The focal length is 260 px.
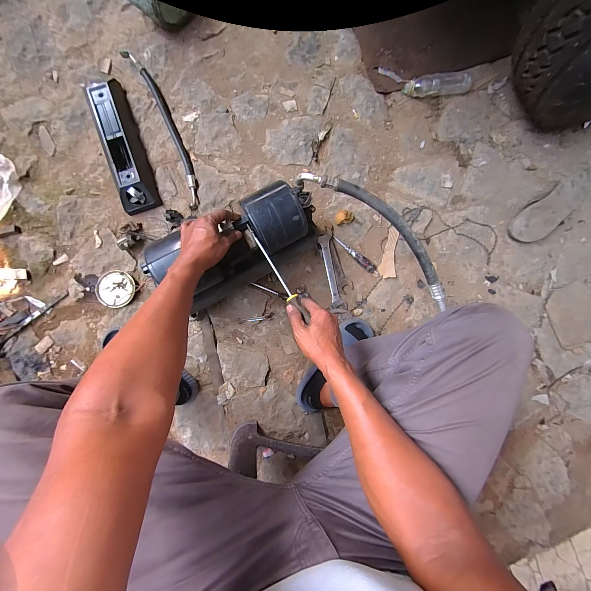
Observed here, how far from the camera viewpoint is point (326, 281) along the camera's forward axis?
31.18 inches

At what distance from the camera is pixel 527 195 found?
31.93 inches

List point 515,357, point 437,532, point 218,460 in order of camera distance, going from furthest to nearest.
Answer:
point 218,460
point 515,357
point 437,532

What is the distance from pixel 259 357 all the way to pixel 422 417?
48.9 centimetres

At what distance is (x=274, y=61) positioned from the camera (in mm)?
808

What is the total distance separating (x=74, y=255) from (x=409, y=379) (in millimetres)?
920

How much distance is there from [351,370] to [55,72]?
1.171 metres

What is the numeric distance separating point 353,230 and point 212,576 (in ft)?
2.538

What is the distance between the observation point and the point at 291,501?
1.204 ft

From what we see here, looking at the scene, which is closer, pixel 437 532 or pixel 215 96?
pixel 437 532

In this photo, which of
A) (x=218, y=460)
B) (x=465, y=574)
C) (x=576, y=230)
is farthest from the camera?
(x=576, y=230)

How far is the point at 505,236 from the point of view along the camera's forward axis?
0.808 m

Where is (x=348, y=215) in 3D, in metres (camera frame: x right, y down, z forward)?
(0.157, -0.237, 0.779)

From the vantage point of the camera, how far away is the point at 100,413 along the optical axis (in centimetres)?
23.3

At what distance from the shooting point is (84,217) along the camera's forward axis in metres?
0.760

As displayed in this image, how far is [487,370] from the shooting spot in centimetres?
34.1

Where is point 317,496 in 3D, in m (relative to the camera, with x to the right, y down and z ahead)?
(0.031, 0.291, 0.379)

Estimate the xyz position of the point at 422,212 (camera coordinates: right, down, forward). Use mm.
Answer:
(393, -255, 808)

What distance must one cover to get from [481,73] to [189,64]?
2.970 feet

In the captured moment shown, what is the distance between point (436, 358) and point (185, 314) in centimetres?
36.2

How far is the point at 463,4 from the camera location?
70.4 centimetres

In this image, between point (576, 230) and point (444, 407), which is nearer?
point (444, 407)

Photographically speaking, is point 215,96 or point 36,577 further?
point 215,96
